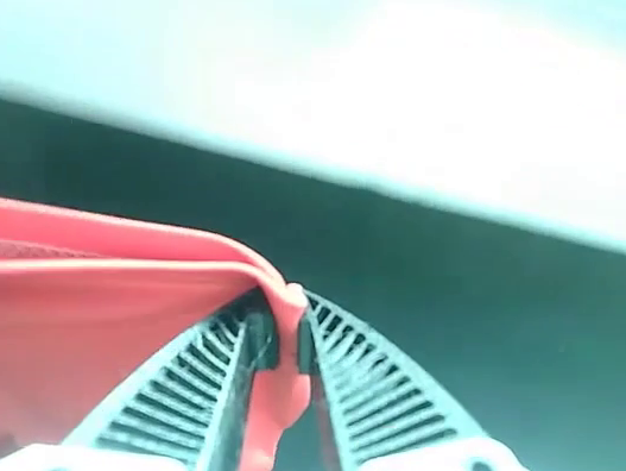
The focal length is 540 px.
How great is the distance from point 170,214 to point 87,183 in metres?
0.073

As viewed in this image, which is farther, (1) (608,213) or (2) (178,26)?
(1) (608,213)

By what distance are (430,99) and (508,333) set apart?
0.208m

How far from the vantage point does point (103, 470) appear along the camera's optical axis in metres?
0.075

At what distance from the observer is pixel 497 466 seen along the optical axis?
0.078m

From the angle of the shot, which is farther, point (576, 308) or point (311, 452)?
point (576, 308)

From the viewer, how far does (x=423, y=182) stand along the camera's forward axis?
0.526m

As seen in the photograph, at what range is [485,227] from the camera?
1.684 ft

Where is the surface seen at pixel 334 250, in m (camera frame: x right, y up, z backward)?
(0.018, -0.013, -0.466)

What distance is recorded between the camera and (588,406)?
44.0cm

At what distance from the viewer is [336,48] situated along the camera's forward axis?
43.0 centimetres

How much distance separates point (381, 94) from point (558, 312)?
245 mm

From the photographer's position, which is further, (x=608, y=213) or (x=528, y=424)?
(x=608, y=213)

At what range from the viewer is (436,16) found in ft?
1.322

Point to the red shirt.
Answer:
[73, 301]

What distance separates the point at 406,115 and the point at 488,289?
0.169 m

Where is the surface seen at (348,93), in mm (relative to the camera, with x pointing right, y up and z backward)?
(31, 123, -464)

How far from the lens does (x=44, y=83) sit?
1.584ft
